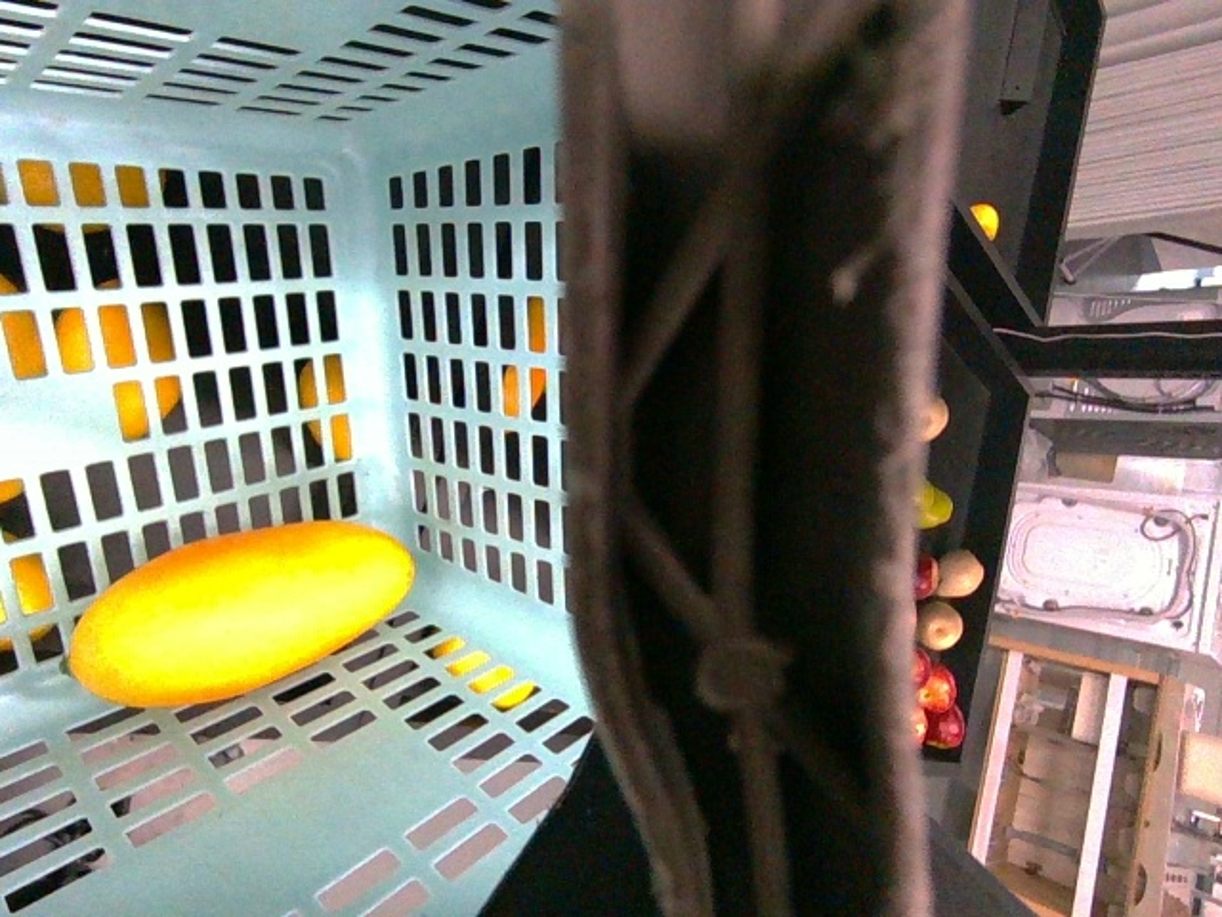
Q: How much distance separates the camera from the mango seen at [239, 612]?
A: 262 mm, roughly.
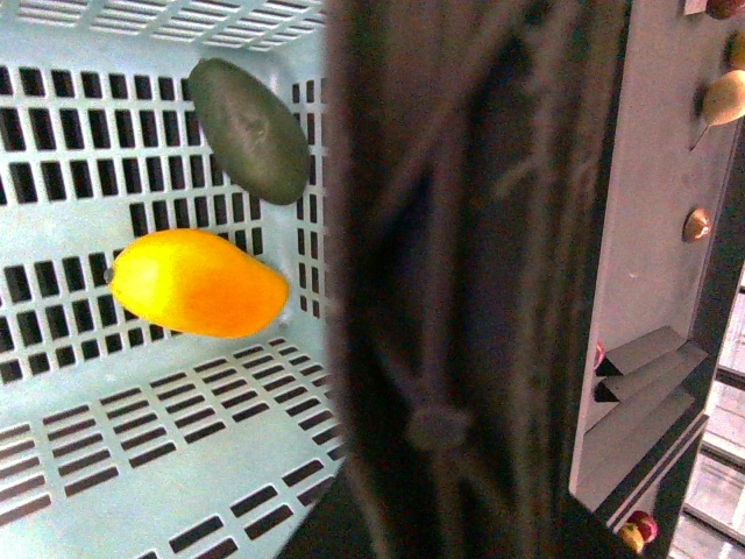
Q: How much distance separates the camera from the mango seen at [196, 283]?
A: 265 mm, roughly.
